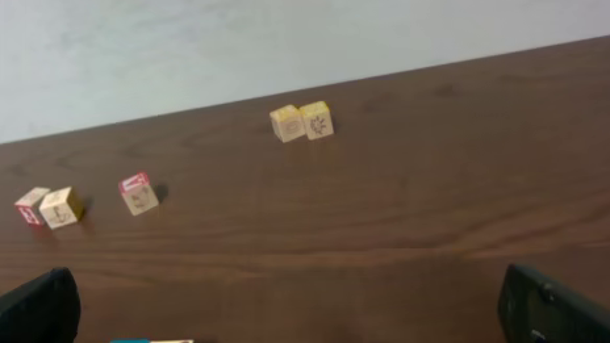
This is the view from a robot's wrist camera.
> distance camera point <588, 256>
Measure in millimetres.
291
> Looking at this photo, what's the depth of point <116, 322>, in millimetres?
327
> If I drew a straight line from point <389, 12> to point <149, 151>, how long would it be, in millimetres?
358
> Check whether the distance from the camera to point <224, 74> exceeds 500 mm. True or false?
true
